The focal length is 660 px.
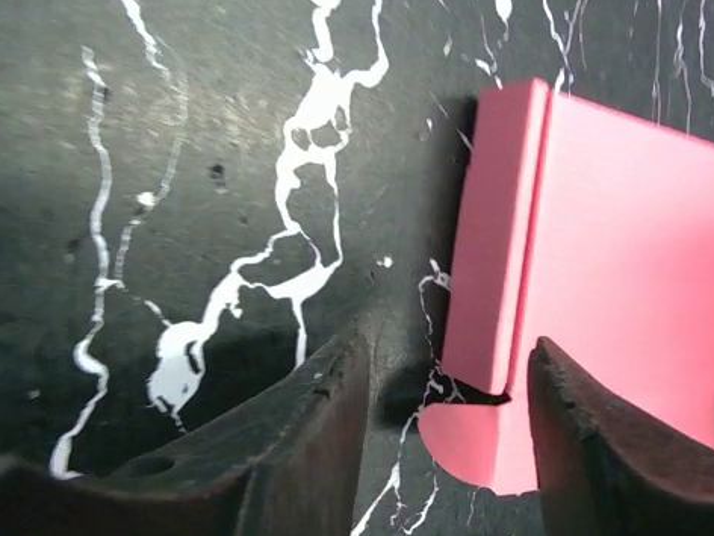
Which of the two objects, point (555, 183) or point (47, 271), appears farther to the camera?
point (555, 183)

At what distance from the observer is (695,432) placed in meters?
0.202

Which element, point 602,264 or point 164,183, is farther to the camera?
point 602,264

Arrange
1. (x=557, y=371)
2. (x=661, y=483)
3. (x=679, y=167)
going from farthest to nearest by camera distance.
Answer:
(x=679, y=167)
(x=557, y=371)
(x=661, y=483)

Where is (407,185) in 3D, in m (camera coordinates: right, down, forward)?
(0.014, -0.022, 0.177)

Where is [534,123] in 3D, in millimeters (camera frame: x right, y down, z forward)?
(45, -37, 162)

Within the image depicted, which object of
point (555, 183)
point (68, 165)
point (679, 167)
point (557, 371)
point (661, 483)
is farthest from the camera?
point (679, 167)

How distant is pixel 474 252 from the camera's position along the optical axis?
17.7cm

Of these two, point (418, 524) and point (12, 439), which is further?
point (418, 524)

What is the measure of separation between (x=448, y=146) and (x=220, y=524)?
13.6cm

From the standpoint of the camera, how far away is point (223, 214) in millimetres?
158

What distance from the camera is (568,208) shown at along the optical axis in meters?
0.168

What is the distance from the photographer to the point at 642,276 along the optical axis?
0.184m

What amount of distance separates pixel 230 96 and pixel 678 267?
0.138m

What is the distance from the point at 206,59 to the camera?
6.01 inches

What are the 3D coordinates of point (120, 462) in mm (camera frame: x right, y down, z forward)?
(-51, 43, 153)

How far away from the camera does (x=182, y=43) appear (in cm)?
15.0

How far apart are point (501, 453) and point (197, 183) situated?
98 millimetres

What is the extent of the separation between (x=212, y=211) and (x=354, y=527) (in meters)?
0.093

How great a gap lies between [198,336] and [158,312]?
11 millimetres

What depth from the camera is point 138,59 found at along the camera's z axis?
147 millimetres

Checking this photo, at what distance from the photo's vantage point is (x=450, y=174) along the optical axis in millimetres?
182

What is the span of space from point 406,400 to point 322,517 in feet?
0.254
